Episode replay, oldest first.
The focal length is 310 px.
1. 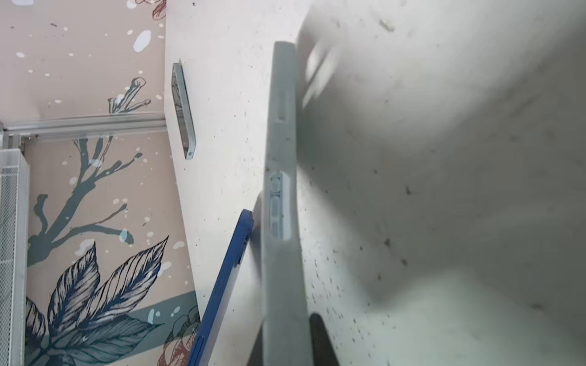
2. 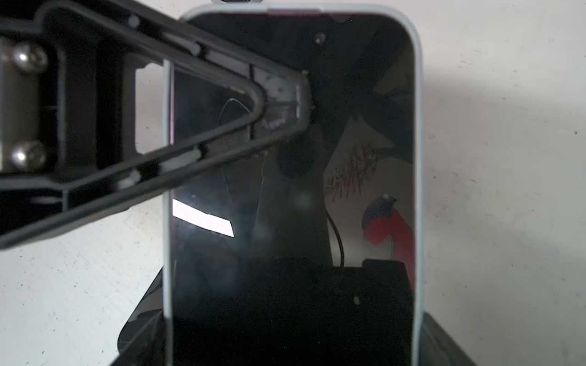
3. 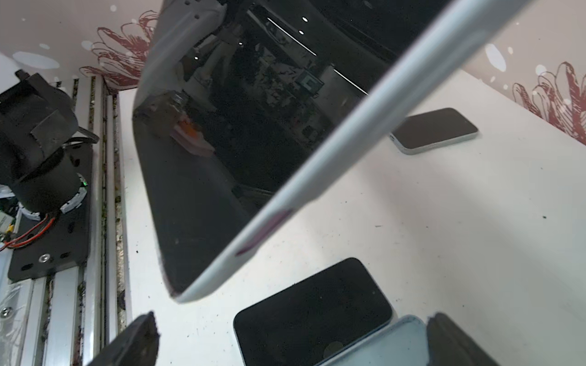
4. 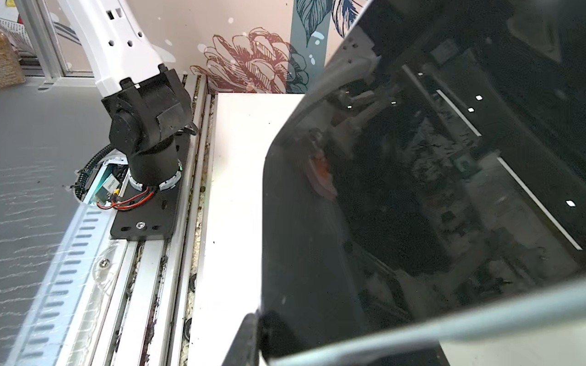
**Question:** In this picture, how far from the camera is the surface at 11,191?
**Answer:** 40.8 centimeters

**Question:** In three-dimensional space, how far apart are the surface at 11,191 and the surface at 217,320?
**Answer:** 32.7 centimeters

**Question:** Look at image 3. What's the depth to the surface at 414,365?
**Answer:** 29.7 centimeters

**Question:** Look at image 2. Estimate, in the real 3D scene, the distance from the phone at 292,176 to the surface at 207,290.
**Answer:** 3.7 centimeters

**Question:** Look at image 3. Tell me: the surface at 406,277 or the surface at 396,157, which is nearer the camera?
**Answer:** the surface at 406,277

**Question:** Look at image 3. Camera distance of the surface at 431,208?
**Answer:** 41.6 centimeters

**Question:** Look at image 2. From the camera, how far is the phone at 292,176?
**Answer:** 8.7 centimeters

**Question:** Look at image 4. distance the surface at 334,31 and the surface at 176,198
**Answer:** 47.7 centimeters

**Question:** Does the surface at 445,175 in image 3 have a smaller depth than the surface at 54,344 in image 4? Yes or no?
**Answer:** no

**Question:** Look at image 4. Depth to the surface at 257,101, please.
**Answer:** 62.2 centimeters

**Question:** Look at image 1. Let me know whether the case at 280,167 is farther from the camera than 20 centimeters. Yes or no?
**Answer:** no

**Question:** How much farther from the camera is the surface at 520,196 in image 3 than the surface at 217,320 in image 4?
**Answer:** 10.5 centimeters

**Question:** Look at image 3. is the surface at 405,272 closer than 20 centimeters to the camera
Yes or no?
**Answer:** no

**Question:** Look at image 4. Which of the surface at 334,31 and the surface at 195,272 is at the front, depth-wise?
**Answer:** the surface at 195,272

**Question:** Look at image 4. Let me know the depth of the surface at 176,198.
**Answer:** 41.9 centimeters

